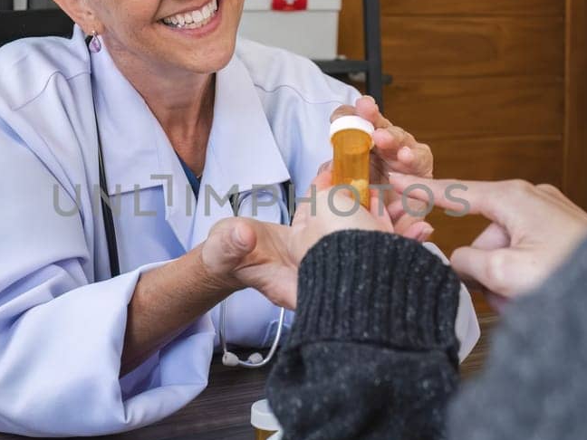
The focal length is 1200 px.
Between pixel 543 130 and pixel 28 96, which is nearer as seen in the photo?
pixel 28 96

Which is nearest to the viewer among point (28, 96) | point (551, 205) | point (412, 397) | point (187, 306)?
point (412, 397)

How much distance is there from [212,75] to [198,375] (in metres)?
0.58

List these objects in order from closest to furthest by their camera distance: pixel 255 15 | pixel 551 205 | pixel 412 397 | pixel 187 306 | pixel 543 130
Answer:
pixel 412 397 < pixel 551 205 < pixel 187 306 < pixel 255 15 < pixel 543 130

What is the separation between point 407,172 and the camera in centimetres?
136

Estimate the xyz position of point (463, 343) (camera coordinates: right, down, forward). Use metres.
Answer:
(0.19, 0.14, 1.34)

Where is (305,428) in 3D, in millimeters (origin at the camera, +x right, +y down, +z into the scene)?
(6, 110, 636)

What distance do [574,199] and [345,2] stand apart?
1049 mm

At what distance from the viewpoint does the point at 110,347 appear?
1175 mm

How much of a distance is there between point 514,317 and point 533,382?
1.2 inches

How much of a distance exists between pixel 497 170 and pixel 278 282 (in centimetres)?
241

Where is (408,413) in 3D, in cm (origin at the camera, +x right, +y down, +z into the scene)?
(6, 10, 65)

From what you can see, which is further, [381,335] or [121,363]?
[121,363]

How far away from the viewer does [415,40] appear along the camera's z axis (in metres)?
3.30

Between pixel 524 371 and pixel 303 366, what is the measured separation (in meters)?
0.28

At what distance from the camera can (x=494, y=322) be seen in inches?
58.9

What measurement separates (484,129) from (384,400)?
287cm

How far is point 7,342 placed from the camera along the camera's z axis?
1224mm

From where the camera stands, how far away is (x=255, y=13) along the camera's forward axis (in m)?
2.69

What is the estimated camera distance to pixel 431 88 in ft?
11.0

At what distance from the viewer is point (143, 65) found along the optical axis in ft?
5.16

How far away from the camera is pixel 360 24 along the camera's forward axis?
10.2 feet
